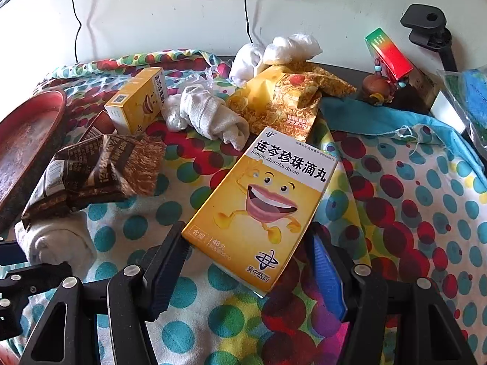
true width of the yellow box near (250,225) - 0.05 m
